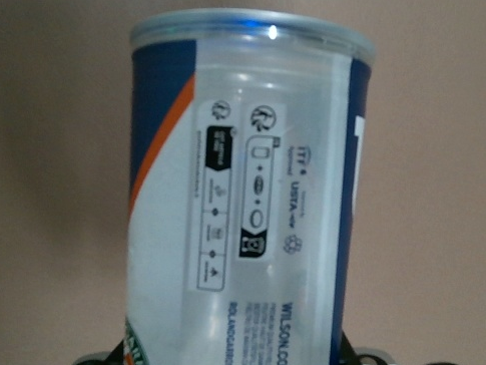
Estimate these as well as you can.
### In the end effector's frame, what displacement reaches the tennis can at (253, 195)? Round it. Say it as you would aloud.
One centimetre to the right, then six centimetres up, then six centimetres back.

